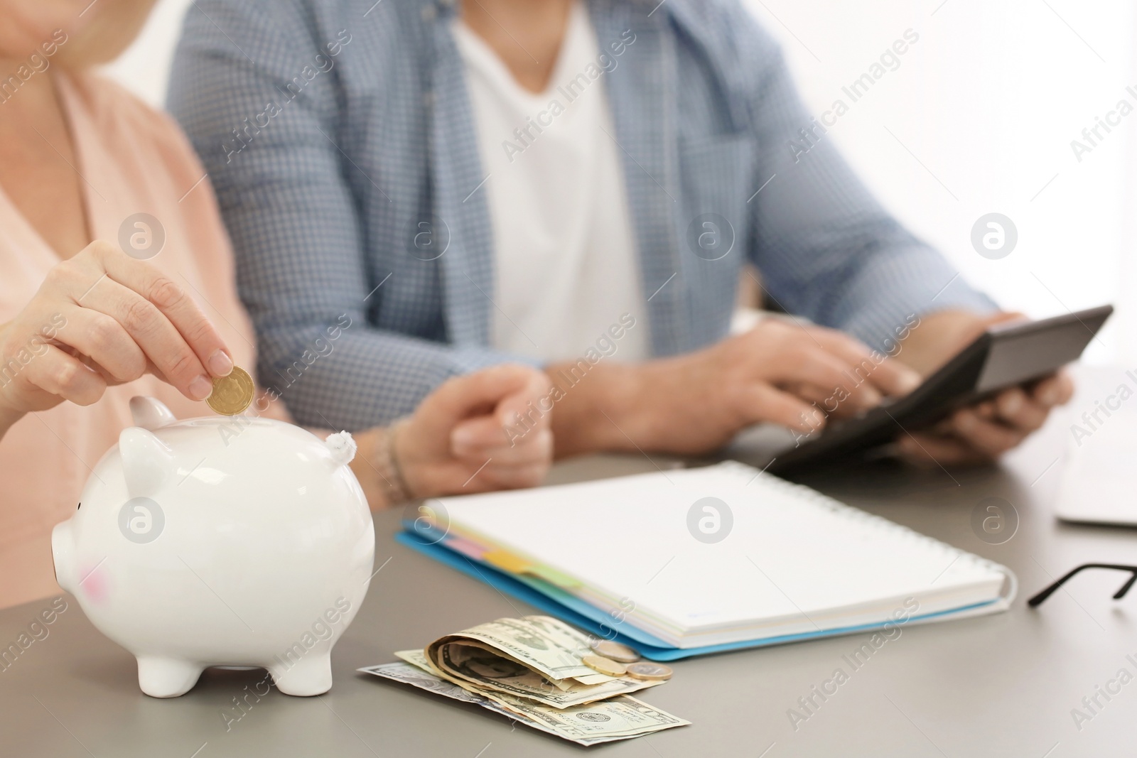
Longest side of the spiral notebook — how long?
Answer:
310 mm.
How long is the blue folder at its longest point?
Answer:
288 mm.
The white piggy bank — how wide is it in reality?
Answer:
128 mm.
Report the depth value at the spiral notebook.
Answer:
790 mm.
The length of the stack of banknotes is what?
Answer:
140 mm.
